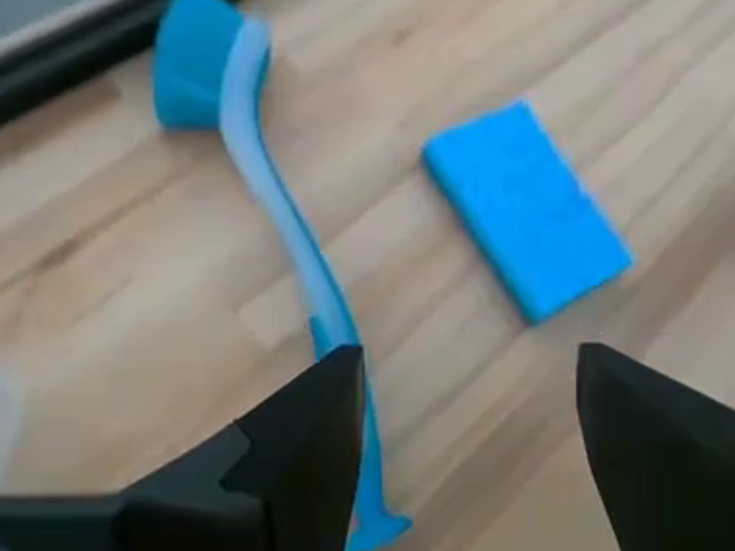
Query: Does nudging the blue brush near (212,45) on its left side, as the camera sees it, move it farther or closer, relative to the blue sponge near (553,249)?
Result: Closer
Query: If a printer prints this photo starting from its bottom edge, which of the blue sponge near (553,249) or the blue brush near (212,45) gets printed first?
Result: The blue sponge
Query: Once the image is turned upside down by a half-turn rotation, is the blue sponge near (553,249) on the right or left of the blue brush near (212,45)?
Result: Left
